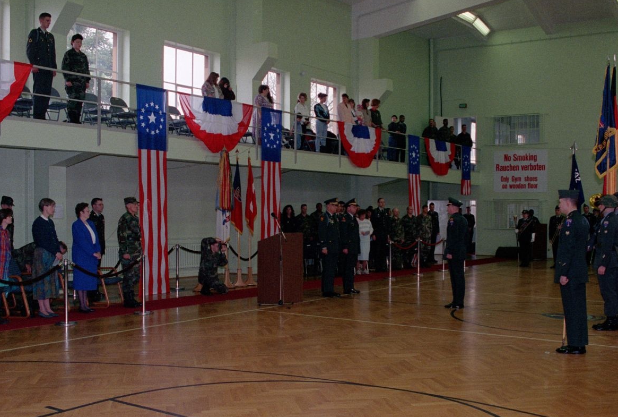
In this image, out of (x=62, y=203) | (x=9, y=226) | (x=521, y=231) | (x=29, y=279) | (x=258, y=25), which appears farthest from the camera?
(x=521, y=231)

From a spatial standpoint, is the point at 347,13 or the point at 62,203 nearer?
the point at 62,203

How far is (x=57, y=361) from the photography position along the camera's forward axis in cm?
687

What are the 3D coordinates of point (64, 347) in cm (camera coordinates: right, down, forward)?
(-284, 161, 762)

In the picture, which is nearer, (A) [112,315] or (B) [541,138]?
(A) [112,315]

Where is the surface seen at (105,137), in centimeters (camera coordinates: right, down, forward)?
(-361, -125, 1175)

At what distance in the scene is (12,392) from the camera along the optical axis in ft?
18.6

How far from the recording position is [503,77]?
25.4 m

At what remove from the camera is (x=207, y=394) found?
221 inches

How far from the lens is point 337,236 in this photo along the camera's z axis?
40.7 ft

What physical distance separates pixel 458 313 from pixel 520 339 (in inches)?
86.8

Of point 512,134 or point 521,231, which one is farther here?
point 512,134

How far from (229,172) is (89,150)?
2.79 m

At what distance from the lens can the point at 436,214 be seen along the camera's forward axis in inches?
814

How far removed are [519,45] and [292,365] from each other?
70.6ft

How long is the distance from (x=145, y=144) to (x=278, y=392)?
290 inches

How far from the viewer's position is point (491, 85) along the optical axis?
25574mm

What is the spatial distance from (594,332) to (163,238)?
7.39 meters

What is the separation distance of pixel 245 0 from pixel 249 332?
36.6 feet

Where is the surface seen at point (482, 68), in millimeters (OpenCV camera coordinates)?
(6810, -5454, 25662)

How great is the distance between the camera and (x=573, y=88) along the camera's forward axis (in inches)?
939

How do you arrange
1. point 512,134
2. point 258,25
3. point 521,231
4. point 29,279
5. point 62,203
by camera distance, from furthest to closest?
point 512,134 > point 521,231 > point 258,25 > point 62,203 > point 29,279

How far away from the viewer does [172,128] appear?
14196 millimetres
